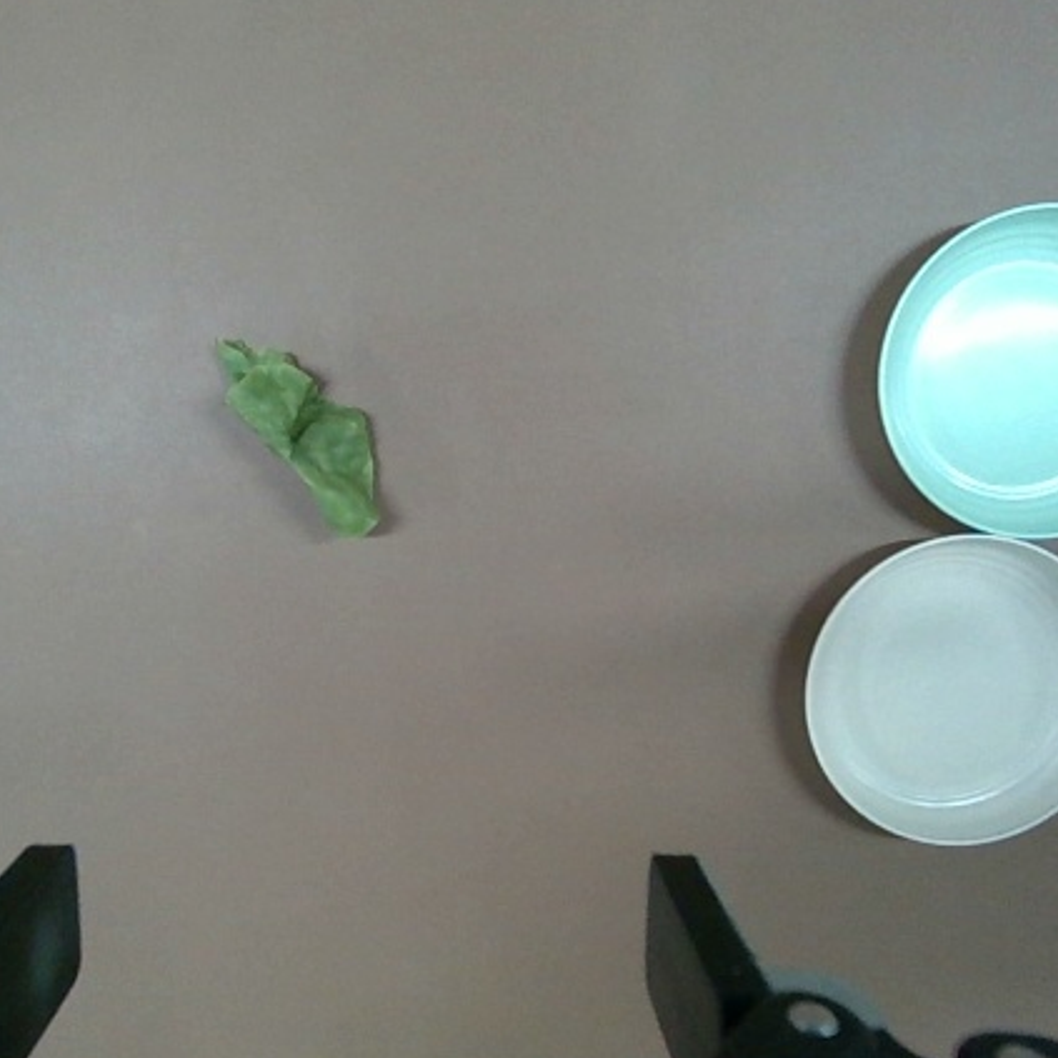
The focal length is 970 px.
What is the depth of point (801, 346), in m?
0.598
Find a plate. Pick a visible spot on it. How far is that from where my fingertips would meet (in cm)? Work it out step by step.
Where the fingertips would meet: pixel (364, 902), depth ≈ 16.4 cm
Plate: pixel (964, 676), depth ≈ 61.1 cm
Forward = object depth − fingertip depth = 61.1 − 16.4 = 44.7 cm
Right of the fingertips ≈ 35.2 cm
Down from the fingertips ≈ 2.7 cm
Total distance = √(forward² + right² + down²) = √(44.7² + 35.2² + 2.7²) = 57.0 cm
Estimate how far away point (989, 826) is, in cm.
61.4
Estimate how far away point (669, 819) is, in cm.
63.1
